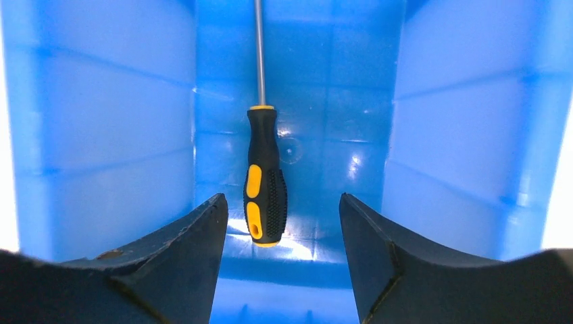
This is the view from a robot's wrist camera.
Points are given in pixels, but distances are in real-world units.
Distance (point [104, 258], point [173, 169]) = 9.6 centimeters.
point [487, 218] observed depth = 9.1 centimeters.
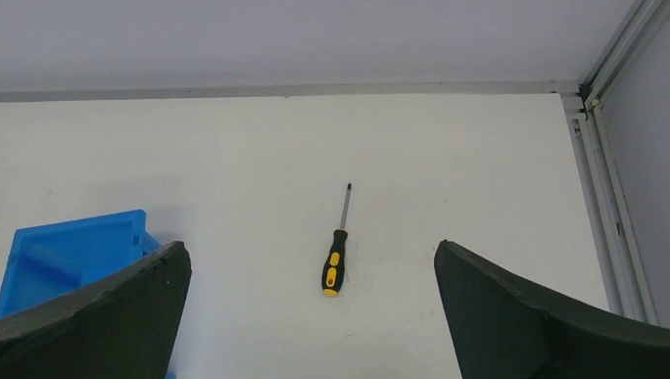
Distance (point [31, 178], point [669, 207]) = 85.4 centimeters.
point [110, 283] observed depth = 9.9 centimeters.
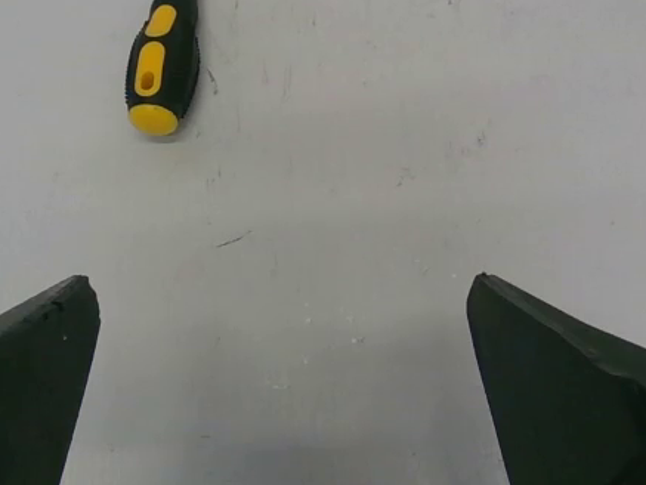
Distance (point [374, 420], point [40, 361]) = 11.6 centimeters.
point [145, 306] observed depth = 22.0 centimeters.
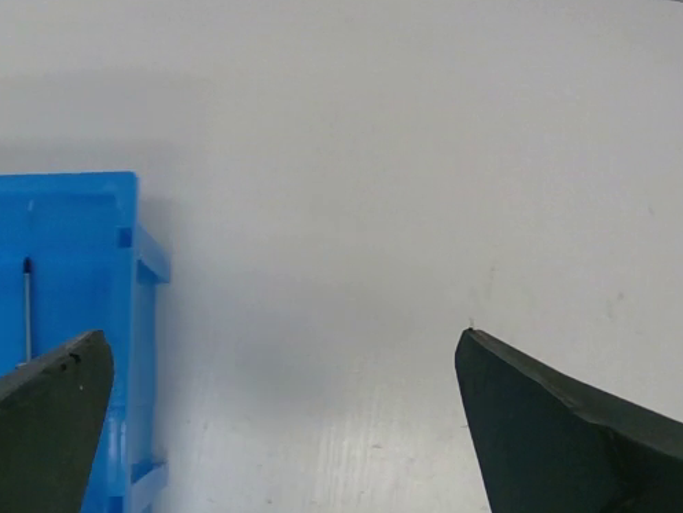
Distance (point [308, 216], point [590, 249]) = 20.5 centimeters.
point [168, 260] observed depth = 40.7 centimeters.
